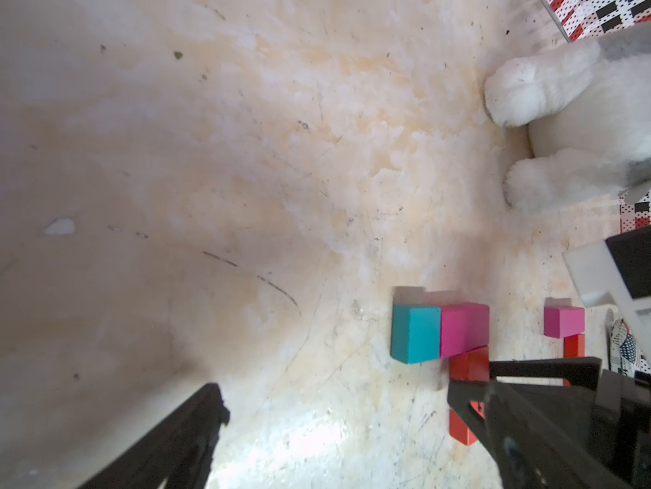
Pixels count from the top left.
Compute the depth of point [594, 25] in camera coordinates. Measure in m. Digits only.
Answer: 0.400
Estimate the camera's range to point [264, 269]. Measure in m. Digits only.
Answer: 0.126
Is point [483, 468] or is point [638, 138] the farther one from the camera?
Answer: point [483, 468]
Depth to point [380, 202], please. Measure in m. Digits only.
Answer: 0.163
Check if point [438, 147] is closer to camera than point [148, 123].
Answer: no
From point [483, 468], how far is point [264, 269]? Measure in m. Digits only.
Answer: 0.241
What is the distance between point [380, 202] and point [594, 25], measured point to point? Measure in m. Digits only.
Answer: 0.558
